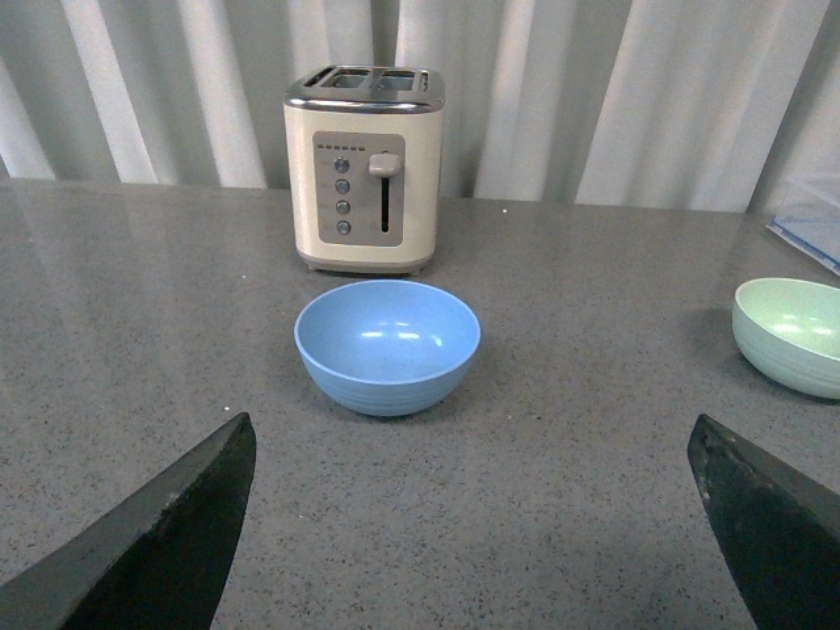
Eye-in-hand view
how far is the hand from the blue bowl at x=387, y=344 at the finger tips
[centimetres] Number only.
34.2
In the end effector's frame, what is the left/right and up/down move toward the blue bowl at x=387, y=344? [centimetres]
3.5 to the left and 16.7 down
